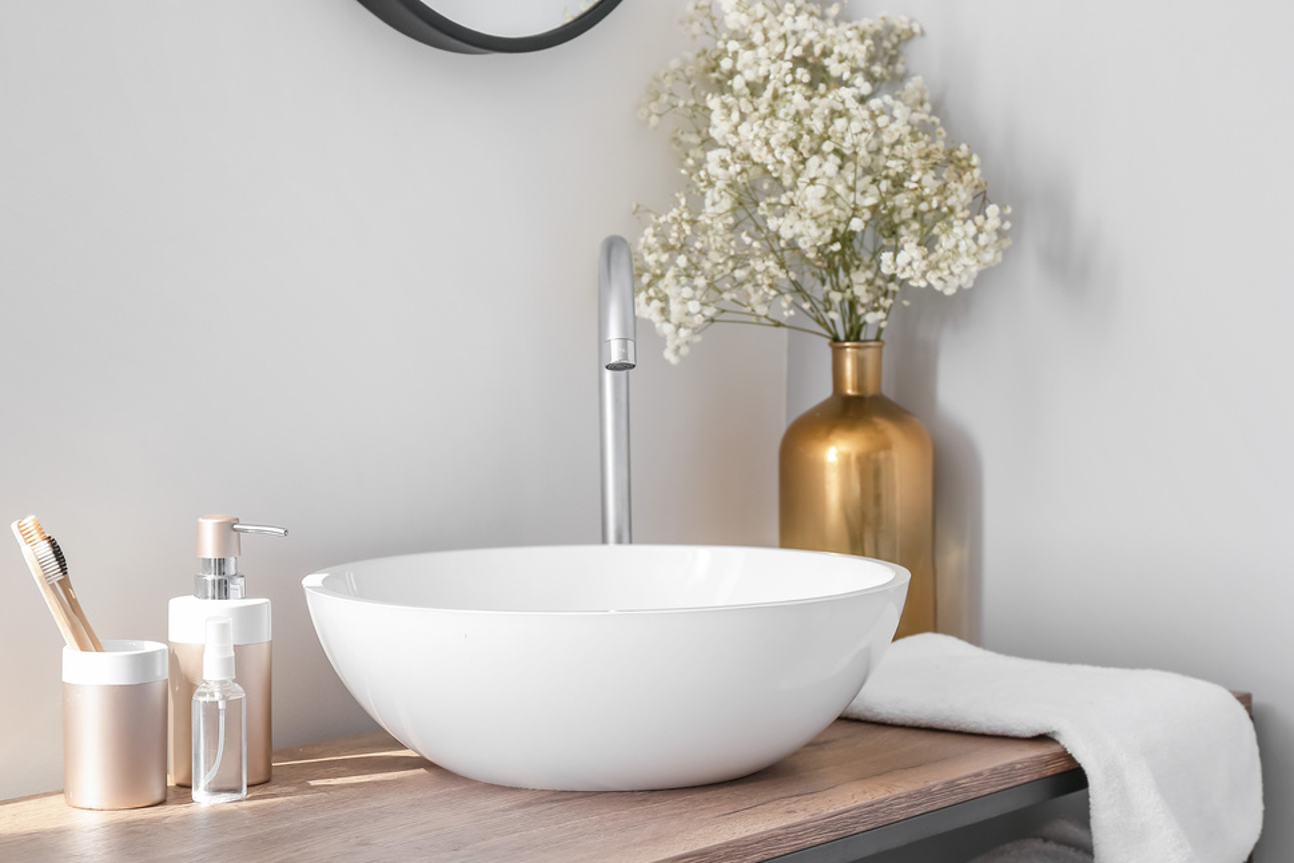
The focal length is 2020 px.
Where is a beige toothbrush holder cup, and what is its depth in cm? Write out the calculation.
Location: (116, 724)
Edge pixels: (112, 810), (120, 640)
Apparent size = sqrt((120 - 112)**2 + (810 - 640)**2) = 170 px
Actual size ~ 10.5 cm
Depth = focal length * actual size / apparent size = 2020 * 10.5 / 170 = 124.8 cm
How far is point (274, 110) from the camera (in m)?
1.50
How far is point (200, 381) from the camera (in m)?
1.45
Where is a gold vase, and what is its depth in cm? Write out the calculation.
Location: (863, 480)
Edge pixels: (833, 341), (906, 636)
Apparent size = sqrt((906 - 833)**2 + (636 - 341)**2) = 304 px
Actual size ~ 26.1 cm
Depth = focal length * actual size / apparent size = 2020 * 26.1 / 304 = 173.4 cm
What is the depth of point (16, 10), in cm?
133.8
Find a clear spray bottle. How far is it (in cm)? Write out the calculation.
Location: (218, 723)
Edge pixels: (217, 803), (218, 616)
Apparent size = sqrt((218 - 217)**2 + (803 - 616)**2) = 187 px
Actual size ~ 11.8 cm
Depth = focal length * actual size / apparent size = 2020 * 11.8 / 187 = 127.5 cm
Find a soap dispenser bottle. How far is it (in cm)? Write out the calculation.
Location: (245, 644)
Edge pixels: (223, 516), (247, 780)
Apparent size = sqrt((247 - 223)**2 + (780 - 516)**2) = 265 px
Actual size ~ 17.3 cm
Depth = focal length * actual size / apparent size = 2020 * 17.3 / 265 = 131.9 cm
